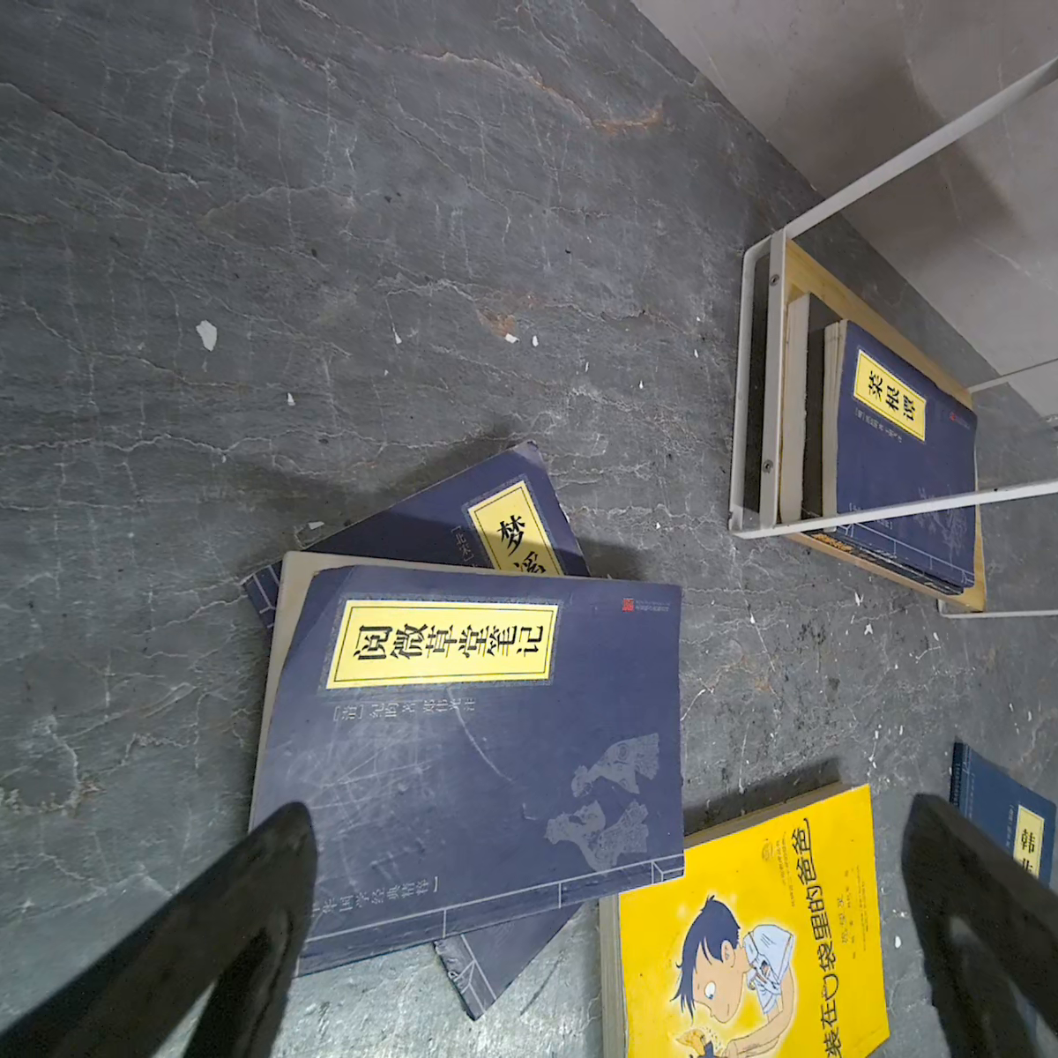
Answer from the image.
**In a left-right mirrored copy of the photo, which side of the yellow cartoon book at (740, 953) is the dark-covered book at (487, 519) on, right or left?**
right

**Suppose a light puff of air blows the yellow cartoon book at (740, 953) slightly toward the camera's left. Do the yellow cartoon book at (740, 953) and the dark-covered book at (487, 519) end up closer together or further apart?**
closer together

